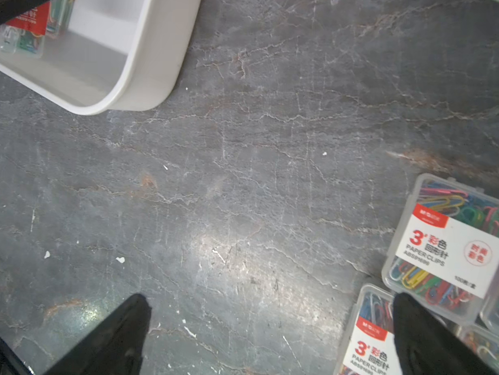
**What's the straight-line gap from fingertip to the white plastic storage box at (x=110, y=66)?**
11.0 inches

